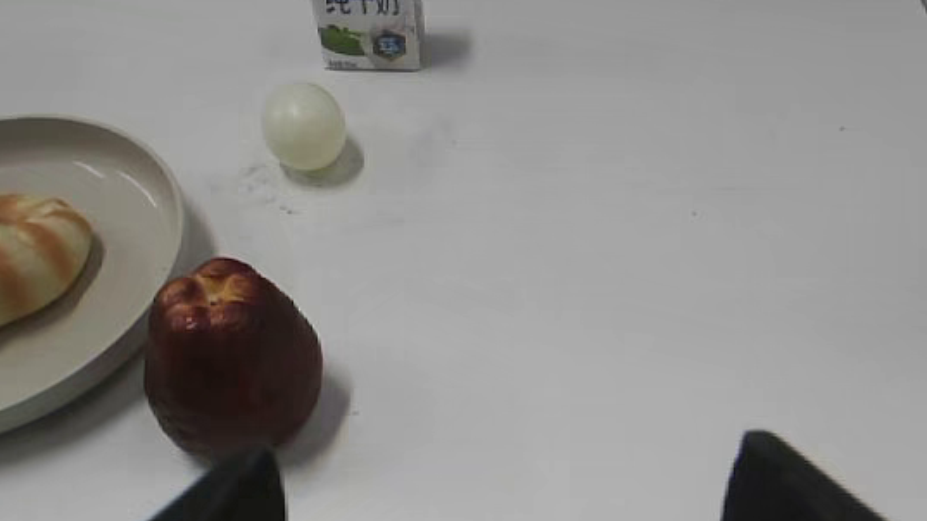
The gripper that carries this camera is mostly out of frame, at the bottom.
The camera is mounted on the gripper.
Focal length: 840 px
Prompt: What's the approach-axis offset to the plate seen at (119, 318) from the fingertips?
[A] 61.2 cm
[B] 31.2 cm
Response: [B]

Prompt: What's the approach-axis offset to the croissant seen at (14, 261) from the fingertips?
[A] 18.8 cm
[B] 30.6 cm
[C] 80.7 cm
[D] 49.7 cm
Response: [B]

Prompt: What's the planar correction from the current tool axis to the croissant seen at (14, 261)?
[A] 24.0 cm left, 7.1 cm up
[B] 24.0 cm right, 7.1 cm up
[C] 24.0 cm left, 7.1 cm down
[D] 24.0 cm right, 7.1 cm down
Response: [C]

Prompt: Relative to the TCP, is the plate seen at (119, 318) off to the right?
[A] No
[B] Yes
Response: [A]

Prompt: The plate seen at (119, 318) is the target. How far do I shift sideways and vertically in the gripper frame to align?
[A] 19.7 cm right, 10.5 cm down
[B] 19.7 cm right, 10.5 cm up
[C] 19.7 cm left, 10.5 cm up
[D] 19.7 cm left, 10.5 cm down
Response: [D]

